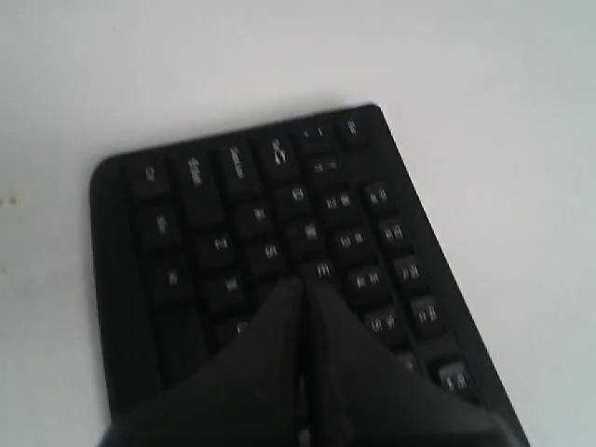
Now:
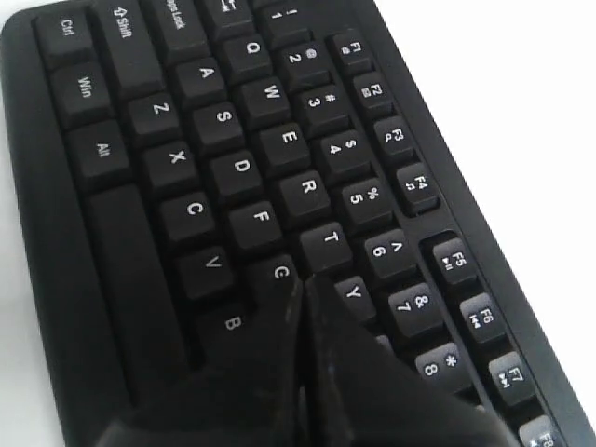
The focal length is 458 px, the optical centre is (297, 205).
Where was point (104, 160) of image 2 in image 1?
[173, 289]
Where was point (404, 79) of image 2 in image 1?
[422, 223]
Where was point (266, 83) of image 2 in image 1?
[306, 221]
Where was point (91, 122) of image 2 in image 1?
[165, 254]
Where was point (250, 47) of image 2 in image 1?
[295, 192]
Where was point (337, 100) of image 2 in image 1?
[365, 241]
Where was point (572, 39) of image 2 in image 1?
[573, 176]
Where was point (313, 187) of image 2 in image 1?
hidden
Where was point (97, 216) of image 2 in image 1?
[165, 338]
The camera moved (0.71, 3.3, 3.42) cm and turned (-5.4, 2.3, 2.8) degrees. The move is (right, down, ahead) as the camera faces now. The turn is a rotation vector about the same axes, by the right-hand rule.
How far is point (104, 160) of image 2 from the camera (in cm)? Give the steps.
In image 1: (173, 289)
Lens distortion: small
Without the rotation = (173, 289) rotated by (5.4, -2.3, -2.8) degrees = (158, 252)
Shift in y = 252 - 160 = 92 px
Pixels from centre = 252 - 205 = 47 px
Depth = (focal length * move down - pixels from centre * move ahead) / shift = (458 * 3.3 - 47 * 3.42) / 92 = (1511.4 - 160.74) / 92 = 1350.66 / 92 = 14.7 cm
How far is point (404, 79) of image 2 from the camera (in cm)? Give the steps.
In image 1: (422, 223)
Lens distortion: small
Without the rotation = (422, 223) rotated by (5.4, -2.3, -2.8) degrees = (402, 174)
Shift in y = 174 - 79 = 95 px
Pixels from centre = 174 - 205 = -31 px
Depth = (focal length * move down - pixels from centre * move ahead) / shift = (458 * 3.3 - (-31) * 3.42) / 95 = (1511.4 - (-106.02)) / 95 = 1617.42 / 95 = 17.0 cm
